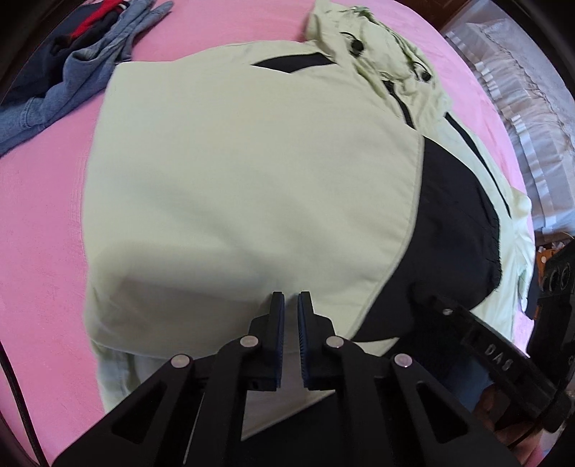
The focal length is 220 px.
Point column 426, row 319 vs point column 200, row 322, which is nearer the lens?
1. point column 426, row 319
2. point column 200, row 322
2.
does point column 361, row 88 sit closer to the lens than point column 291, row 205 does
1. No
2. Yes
1.
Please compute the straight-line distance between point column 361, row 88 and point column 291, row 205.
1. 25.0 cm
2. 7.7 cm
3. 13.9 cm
3.
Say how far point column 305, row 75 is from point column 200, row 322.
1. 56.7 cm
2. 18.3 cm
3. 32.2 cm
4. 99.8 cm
2.
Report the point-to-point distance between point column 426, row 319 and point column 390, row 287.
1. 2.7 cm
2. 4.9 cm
2.
